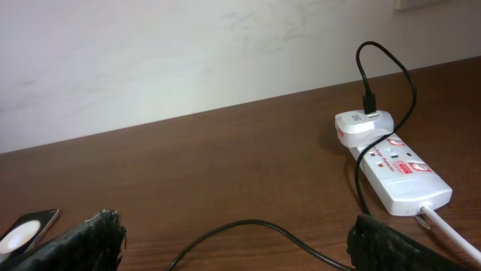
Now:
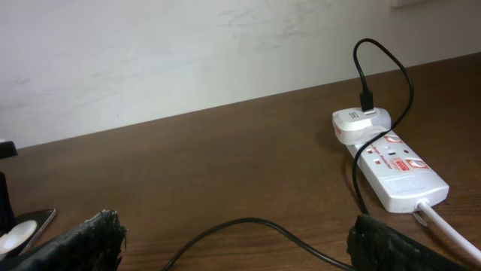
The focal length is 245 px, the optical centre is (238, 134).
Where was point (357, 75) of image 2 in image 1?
[359, 78]
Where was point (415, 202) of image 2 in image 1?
[418, 206]
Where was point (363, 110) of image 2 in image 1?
[365, 112]
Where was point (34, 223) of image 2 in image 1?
[38, 223]
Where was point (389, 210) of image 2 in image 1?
[392, 213]
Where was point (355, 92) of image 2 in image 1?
[357, 95]
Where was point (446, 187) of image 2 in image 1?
[449, 190]
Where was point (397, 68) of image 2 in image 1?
[400, 71]
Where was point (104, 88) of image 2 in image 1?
[107, 89]
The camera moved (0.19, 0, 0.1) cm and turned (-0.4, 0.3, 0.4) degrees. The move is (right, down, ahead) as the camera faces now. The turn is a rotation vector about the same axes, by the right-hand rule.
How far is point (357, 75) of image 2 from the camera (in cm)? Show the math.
Same point in image 1: (359, 78)
Lens distortion: small
With the camera's turn undone = (359, 78) rotated by (0.4, -0.3, -0.4) degrees = (357, 76)
Parallax in y = 76 − 75 = 1 px, too small to triangulate
Depth ≈ 59.9 cm
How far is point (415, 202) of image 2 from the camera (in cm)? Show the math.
Same point in image 1: (418, 206)
Lens distortion: small
With the camera's turn undone = (418, 206) rotated by (0.4, -0.3, -0.4) degrees = (416, 203)
Parallax in x = 416 − 415 = 1 px, too small to triangulate
Depth ≈ 25.3 cm
